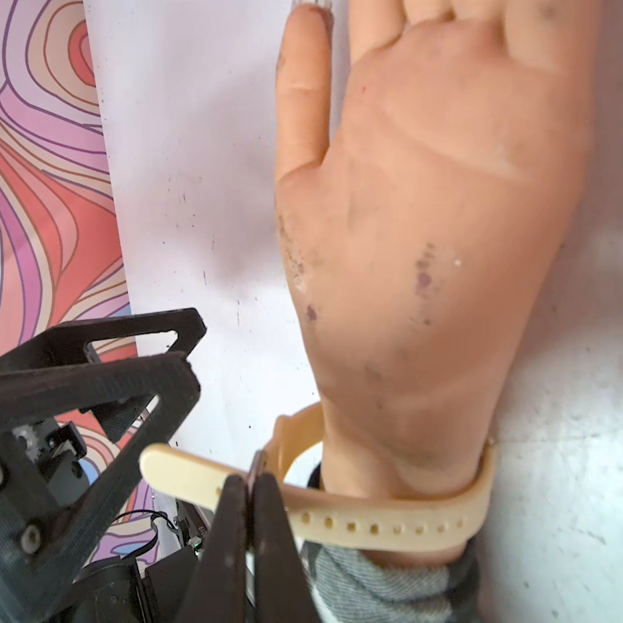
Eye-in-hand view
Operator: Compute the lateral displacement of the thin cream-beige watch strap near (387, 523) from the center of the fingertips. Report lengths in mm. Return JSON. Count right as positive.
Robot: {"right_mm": 32}
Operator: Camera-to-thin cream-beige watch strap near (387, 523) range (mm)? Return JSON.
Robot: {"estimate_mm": 102}
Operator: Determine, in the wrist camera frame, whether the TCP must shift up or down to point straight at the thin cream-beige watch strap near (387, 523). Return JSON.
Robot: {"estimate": "down"}
